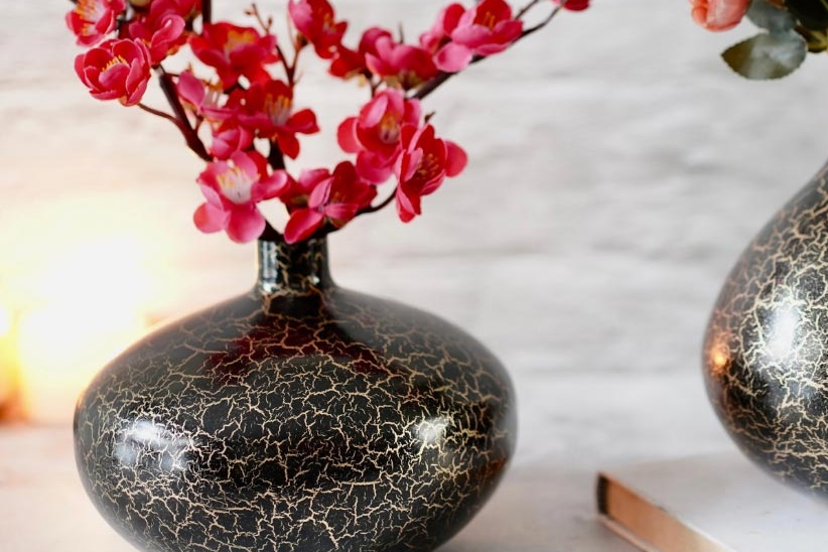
- Is the separation between the pink blossom flower located at (424, 170) and the camera under 50cm? Answer in JSON.
- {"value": false}
- Does pixel (672, 408) lie beyond 60cm of the camera? Answer in JSON.
- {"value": true}
- Pixel (321, 368) to the pink blossom flower located at (424, 170), how far in centimetres? Answer in JSON.
- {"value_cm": 9.9}
